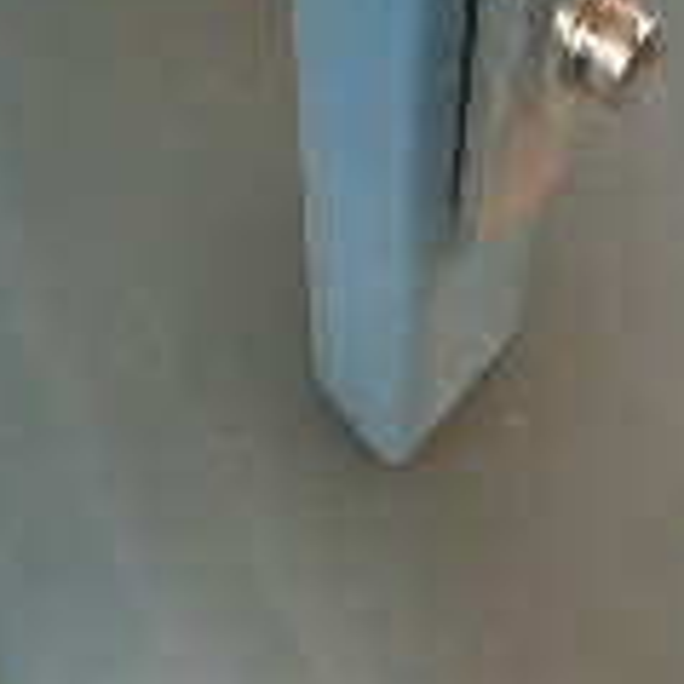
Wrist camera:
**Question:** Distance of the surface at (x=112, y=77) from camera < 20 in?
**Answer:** Yes.

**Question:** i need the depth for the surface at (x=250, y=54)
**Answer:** 9.1 in or so.

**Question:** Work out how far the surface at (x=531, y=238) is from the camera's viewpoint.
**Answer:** The camera is 7.2 in from the surface at (x=531, y=238).

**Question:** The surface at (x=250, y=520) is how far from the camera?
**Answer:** Around 7.0 in.

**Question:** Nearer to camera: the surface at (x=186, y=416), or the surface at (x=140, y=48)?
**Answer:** The surface at (x=186, y=416) is the nearer one.

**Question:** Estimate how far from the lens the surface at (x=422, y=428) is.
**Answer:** About 7.0 in from the camera.

